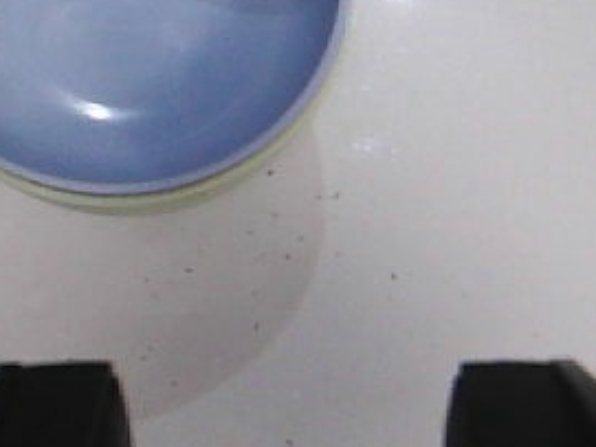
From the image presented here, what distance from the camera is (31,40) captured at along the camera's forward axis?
352 mm

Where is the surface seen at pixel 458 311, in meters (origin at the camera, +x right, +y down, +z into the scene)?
(0.050, 0.027, 0.343)

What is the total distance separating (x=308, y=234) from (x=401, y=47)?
0.077 m

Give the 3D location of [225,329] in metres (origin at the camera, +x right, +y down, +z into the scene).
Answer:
(-0.023, 0.033, 0.340)

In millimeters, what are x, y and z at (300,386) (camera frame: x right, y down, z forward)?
(1, 49, 335)

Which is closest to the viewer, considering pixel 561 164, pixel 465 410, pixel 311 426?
pixel 465 410

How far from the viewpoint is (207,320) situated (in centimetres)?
34.1

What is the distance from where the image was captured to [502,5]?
38.1cm

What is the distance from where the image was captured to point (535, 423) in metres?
0.103

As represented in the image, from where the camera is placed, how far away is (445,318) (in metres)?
0.343

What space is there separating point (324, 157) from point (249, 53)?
43mm

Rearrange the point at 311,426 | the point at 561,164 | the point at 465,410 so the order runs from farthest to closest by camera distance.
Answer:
1. the point at 561,164
2. the point at 311,426
3. the point at 465,410

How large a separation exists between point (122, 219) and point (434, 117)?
11.0 centimetres

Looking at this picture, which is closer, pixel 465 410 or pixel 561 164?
pixel 465 410

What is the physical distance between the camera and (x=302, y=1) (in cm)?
33.3

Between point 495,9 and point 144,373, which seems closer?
point 144,373

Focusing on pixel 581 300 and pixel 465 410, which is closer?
pixel 465 410

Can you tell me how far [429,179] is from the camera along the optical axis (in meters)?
0.358

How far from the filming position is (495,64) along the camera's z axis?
37.3 centimetres

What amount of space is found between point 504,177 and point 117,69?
5.22 inches

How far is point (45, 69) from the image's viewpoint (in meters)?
0.351

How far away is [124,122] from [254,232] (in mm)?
55

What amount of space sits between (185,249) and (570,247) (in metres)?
0.123
